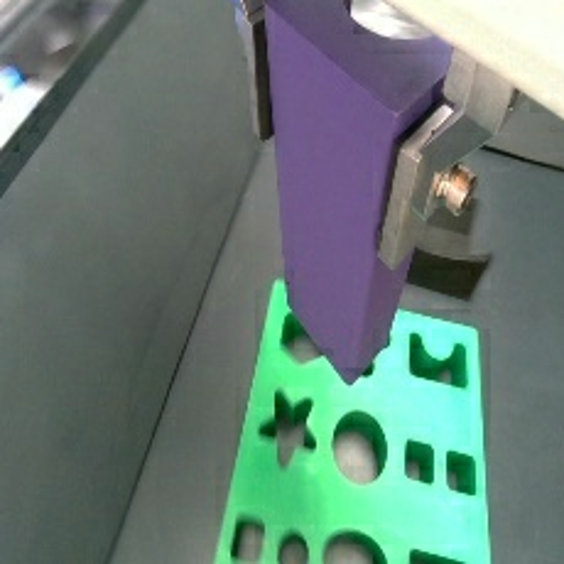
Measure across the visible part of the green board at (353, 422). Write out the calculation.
True size ~ 23.0 cm
Edge pixels: (246, 422), (481, 422)
Apparent size = 481 - 246 = 235 px
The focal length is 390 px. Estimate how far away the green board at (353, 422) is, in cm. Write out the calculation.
Depth = focal length * true size / apparent size = 390 * 23.0 / 235 = 38.2 cm
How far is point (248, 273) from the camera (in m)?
0.500
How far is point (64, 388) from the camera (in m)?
0.345
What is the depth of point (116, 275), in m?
0.396
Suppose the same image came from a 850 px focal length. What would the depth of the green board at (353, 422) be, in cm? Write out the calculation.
Depth = focal length * true size / apparent size = 850 * 23.0 / 235 = 83.2 cm
